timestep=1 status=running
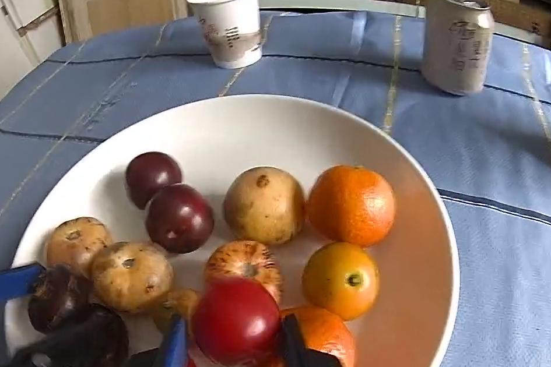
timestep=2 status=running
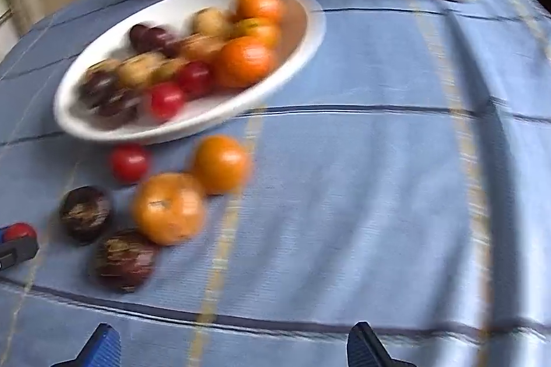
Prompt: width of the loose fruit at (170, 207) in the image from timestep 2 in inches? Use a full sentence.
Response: The width across the loose fruit at (170, 207) in the image from timestep 2 works out to 2 inches.

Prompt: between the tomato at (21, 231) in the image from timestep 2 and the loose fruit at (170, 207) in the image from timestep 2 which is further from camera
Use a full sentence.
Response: Of the two, the tomato at (21, 231) in the image from timestep 2 and the loose fruit at (170, 207) in the image from timestep 2, the farther is the tomato.

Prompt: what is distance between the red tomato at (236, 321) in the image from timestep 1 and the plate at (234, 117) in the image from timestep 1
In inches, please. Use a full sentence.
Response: Between the red tomato at (236, 321) in the image from timestep 1 and the plate at (234, 117) in the image from timestep 1, the distance is 7 inches.

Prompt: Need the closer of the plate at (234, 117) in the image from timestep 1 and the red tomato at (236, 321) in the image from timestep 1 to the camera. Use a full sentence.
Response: Looking at the plate at (234, 117) in the image from timestep 1 and the red tomato at (236, 321) in the image from timestep 1, the camera sits closer to the red tomato.

